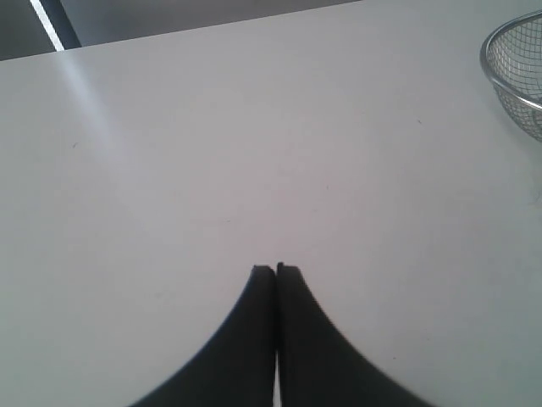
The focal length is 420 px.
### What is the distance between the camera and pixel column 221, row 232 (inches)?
12.8 in

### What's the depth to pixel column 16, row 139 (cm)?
49.3 cm

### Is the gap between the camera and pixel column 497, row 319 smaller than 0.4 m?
yes

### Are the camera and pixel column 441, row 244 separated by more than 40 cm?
no

